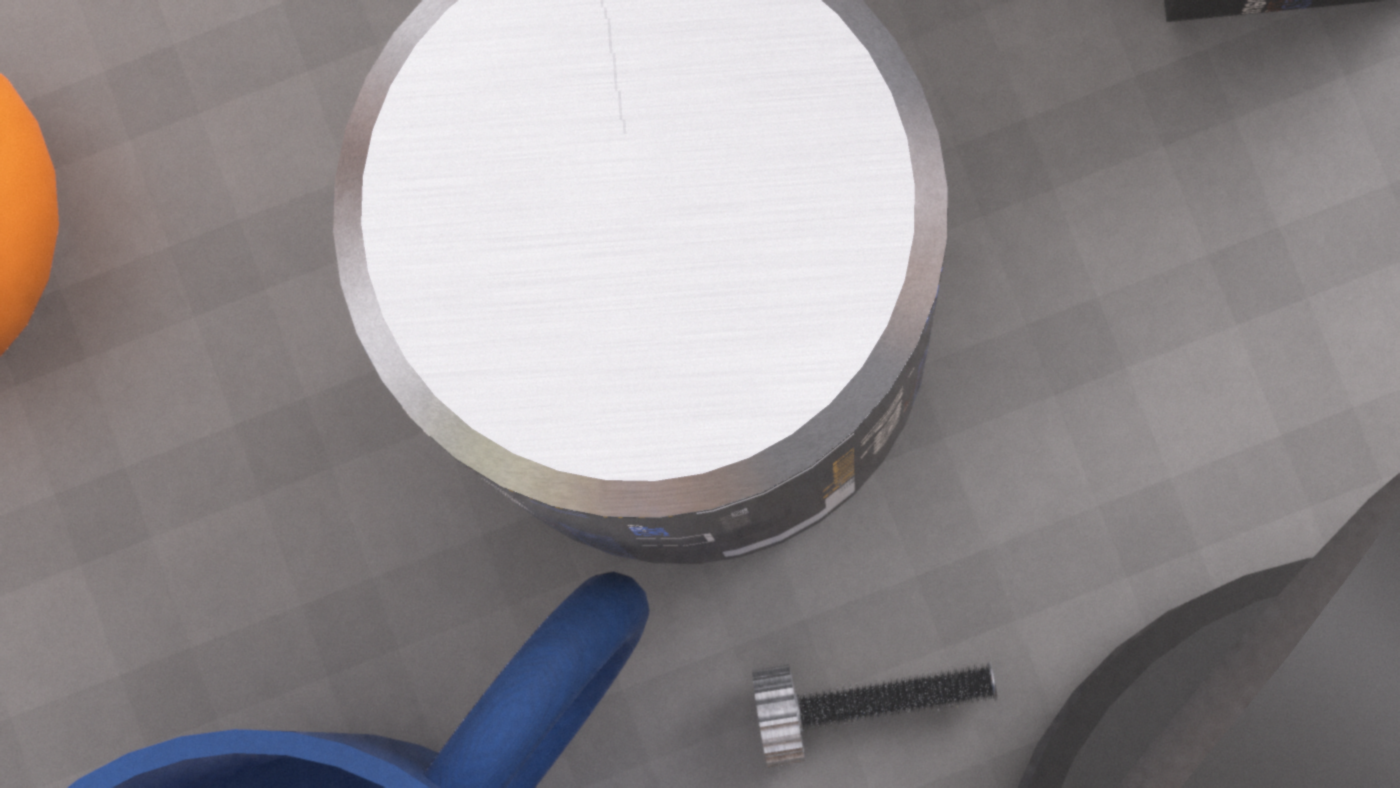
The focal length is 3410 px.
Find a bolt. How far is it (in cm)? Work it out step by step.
Position in the image: (798, 713)
Opposite edges: (759, 719), (994, 679)
Apparent size = √((994 − 759)² + (719 − 679)²) = 238 px
Actual size ≈ 3.5 cm
Depth = focal length × actual size ÷ apparent size = 3410 × 3.5 ÷ 238 = 50.1 cm
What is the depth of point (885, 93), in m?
0.405
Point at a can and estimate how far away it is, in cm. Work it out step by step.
Position in the image: (648, 257)
Opposite edges: (340, 282), (939, 282)
Apparent size = 939 − 340 = 599 px
Actual size ≈ 7.2 cm
Depth = focal length × actual size ÷ apparent size = 3410 × 7.2 ÷ 599 = 41.0 cm
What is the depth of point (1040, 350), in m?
0.511
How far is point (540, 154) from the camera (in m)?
0.406
